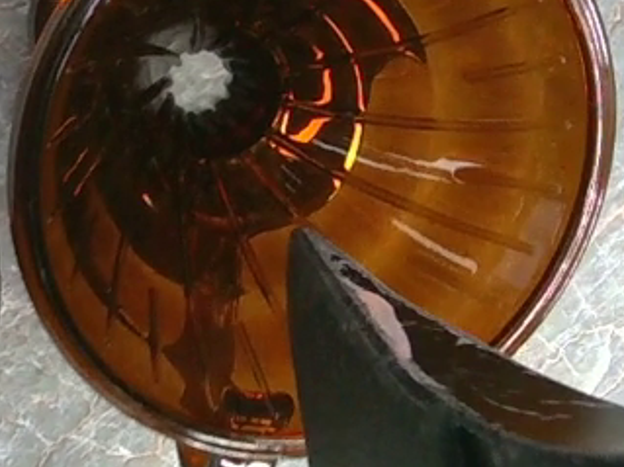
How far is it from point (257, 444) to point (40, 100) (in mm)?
73

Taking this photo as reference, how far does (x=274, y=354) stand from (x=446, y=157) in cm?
5.3

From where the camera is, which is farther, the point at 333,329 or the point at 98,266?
the point at 98,266

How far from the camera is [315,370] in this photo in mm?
126

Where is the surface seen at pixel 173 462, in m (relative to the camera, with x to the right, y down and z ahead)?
(-0.041, 0.066, 0.250)

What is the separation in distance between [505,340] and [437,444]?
0.09 m

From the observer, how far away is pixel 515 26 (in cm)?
15.5

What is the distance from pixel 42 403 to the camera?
0.747 ft

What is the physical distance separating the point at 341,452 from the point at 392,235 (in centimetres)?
8.0

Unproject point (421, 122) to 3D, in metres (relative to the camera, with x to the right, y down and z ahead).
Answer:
(0.022, -0.023, 0.181)

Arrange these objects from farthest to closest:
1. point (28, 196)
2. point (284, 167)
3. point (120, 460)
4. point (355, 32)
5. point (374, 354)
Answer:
point (120, 460), point (284, 167), point (355, 32), point (28, 196), point (374, 354)

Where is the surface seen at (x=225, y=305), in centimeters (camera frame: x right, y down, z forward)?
(-1.8, 1.5, 17.7)

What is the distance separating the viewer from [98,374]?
0.442ft

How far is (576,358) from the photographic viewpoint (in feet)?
0.96

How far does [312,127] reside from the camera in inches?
7.85

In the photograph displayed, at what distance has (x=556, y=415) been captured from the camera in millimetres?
79

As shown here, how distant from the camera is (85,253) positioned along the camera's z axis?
14.8cm

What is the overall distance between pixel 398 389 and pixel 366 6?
0.10 m

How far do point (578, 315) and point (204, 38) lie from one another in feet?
0.52

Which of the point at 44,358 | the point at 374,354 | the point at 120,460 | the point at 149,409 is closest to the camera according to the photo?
the point at 374,354

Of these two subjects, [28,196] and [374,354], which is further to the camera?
[28,196]

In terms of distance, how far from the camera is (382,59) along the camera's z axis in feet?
0.59

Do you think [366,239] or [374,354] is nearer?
[374,354]
